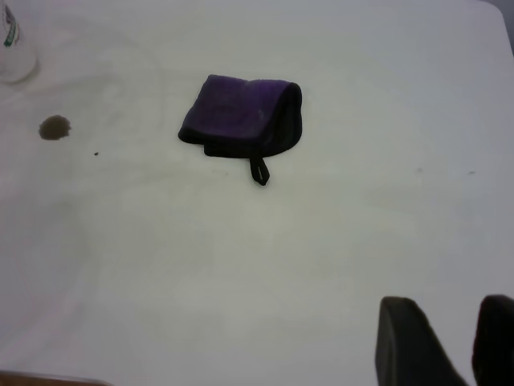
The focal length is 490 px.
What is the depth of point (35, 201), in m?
0.534
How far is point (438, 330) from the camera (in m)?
0.463
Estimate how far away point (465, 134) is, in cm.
57.6
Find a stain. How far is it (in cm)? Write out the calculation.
Position in the image: (55, 128)
Edge pixels: (39, 127), (70, 127)
Span in pixels = 70 − 39 = 31 px
True span ≈ 3.6 cm
Depth = focal length × true span ÷ span in pixels = 490 × 3.6 ÷ 31 = 56.9 cm
